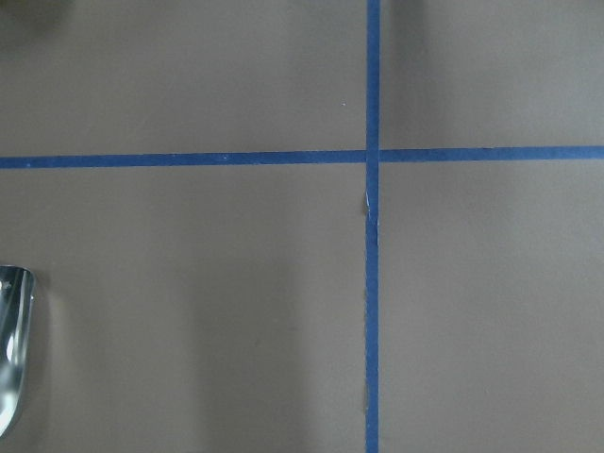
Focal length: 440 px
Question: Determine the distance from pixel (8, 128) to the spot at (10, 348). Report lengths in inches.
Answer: Straight line: 7.2 inches.

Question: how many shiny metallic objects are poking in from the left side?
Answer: just one

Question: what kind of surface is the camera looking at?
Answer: a flat, plain greyish surface

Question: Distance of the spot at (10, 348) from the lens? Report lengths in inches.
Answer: 13.9 inches or so.

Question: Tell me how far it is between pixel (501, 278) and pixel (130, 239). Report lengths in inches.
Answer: About 11.8 inches.

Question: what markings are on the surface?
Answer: two straight blue lines cross each other at about a right angle.

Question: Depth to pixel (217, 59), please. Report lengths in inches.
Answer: Somewhere near 13.9 inches.

